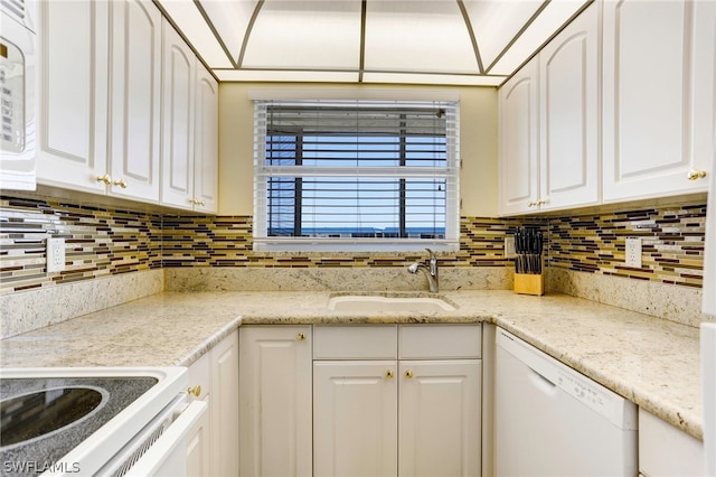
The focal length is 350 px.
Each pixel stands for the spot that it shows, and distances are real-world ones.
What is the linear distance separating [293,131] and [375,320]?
1294 mm

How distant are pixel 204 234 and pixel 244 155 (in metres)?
0.53

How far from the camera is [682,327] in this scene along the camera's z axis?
48.1 inches

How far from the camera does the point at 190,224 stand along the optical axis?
6.77 ft

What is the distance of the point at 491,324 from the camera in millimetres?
1475

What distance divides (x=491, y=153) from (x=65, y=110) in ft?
6.56

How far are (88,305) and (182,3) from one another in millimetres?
1265

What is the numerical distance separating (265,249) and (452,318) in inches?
46.6

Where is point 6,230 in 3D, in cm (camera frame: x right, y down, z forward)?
(-108, -3, 107)

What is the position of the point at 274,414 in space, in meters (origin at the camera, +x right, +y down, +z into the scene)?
(-0.35, 0.74, 1.47)

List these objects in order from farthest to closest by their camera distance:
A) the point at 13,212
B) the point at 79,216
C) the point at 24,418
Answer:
the point at 79,216
the point at 13,212
the point at 24,418

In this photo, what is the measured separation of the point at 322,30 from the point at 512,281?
5.63 feet

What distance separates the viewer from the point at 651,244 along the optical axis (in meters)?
1.42

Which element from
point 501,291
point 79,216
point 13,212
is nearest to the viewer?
point 13,212

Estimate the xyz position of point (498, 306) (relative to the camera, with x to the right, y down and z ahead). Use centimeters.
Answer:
(65, 31, 162)

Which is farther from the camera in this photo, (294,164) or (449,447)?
(294,164)

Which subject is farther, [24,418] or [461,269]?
[461,269]

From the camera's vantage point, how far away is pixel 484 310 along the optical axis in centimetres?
153

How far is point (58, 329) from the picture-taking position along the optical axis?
116 cm

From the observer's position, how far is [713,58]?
0.87 metres

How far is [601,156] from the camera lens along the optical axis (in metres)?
1.28

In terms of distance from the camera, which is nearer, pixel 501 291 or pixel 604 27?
pixel 604 27

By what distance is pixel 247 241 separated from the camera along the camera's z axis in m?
2.08
